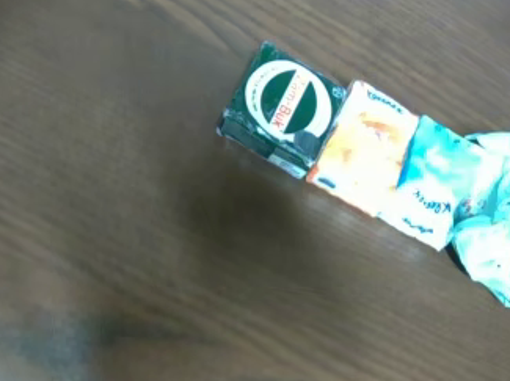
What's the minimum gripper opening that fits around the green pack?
59mm

